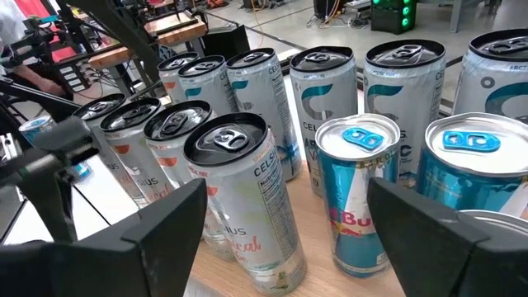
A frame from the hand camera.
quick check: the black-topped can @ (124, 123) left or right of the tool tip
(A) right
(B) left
B

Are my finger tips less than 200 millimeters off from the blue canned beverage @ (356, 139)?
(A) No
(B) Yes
B

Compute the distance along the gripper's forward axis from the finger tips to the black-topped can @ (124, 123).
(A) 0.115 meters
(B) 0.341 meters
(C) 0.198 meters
A

